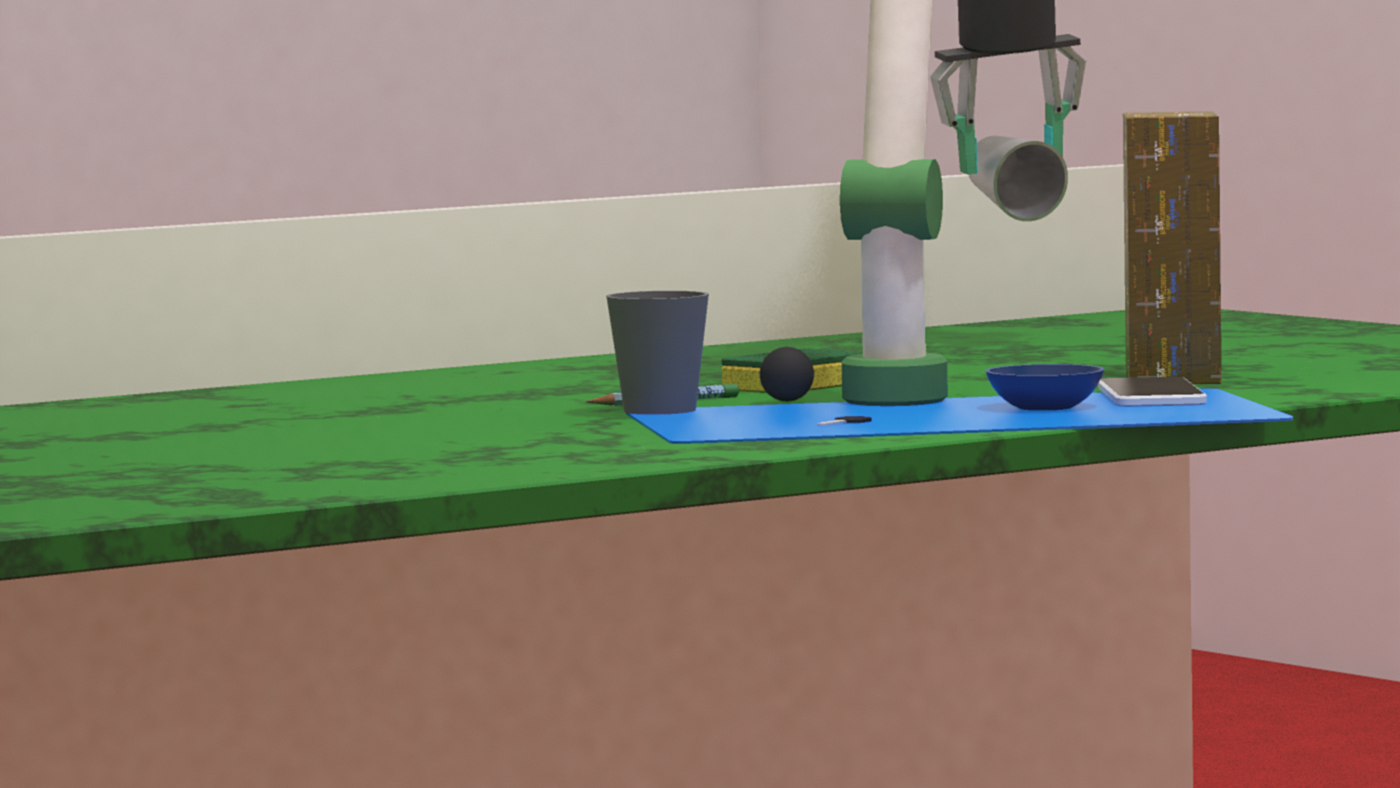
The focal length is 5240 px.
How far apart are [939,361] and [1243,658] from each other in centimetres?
319.6

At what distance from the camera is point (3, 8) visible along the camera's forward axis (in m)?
7.15

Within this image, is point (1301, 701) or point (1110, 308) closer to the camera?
point (1110, 308)

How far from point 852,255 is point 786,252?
0.241 feet

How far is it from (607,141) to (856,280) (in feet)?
10.23

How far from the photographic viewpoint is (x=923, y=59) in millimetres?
4060

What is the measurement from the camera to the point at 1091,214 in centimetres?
484.0

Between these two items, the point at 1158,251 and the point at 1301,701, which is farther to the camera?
the point at 1301,701

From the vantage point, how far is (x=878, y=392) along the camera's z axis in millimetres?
4031

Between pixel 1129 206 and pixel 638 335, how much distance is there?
1.428 feet

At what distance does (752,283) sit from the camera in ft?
15.16

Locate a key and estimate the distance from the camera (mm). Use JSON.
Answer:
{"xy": [847, 420], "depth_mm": 3916}

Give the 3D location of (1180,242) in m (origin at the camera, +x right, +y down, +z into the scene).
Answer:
(0.382, -0.120, 4.164)

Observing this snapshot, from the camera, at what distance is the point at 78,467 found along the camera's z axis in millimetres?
3748

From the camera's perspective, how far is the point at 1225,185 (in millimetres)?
7140

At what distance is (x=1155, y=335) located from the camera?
4.17 meters

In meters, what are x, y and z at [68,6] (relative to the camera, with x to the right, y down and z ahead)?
(-0.869, -0.533, 7.209)

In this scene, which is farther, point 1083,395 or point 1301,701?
point 1301,701

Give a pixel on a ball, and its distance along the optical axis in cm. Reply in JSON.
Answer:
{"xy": [786, 374], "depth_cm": 406.0}
